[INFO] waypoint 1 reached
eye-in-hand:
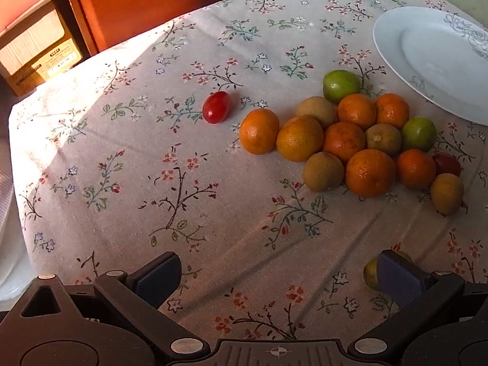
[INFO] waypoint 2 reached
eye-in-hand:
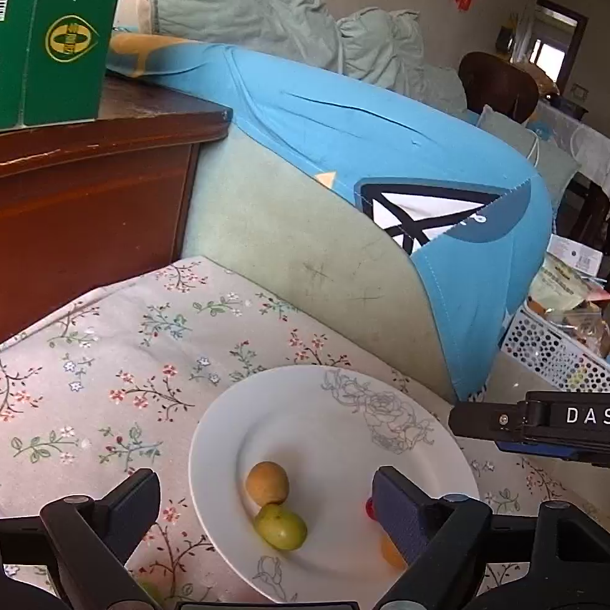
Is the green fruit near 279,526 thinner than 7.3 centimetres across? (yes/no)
Yes
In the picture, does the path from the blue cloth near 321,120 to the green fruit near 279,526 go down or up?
Down
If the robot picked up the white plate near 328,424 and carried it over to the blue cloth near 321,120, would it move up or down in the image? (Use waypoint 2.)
Up
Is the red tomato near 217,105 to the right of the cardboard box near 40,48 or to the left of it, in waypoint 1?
Right
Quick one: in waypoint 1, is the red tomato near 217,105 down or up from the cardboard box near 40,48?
Down
